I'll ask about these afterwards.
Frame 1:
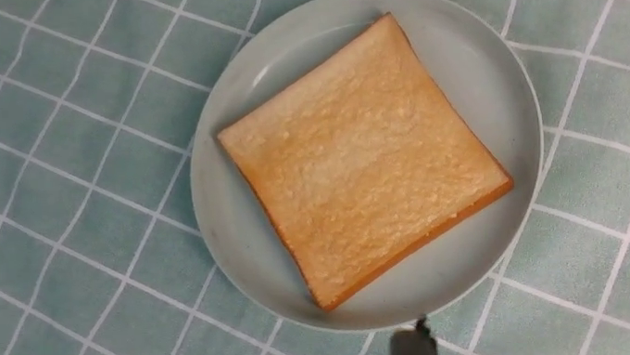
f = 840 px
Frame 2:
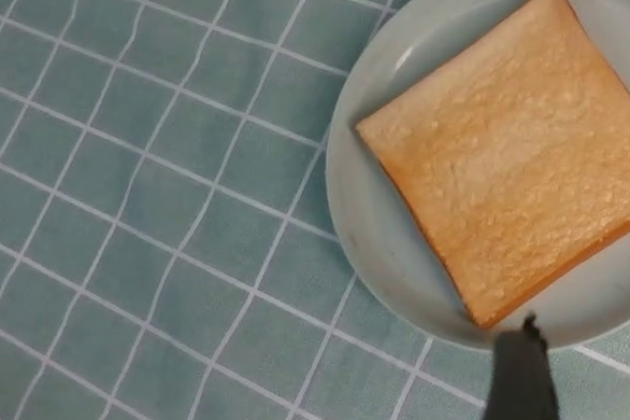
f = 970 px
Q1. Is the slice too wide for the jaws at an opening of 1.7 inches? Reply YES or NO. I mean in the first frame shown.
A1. YES

